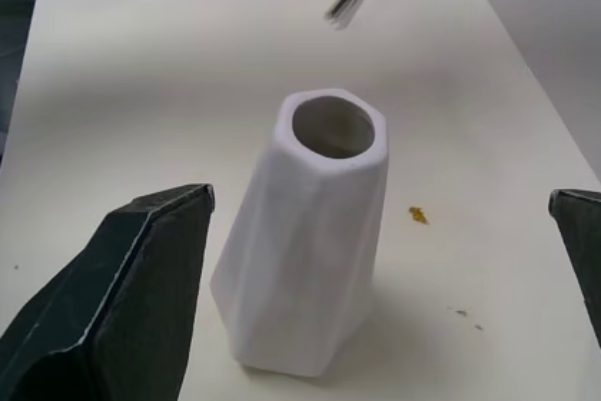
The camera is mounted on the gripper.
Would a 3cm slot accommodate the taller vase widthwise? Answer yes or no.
no
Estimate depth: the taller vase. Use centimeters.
23cm
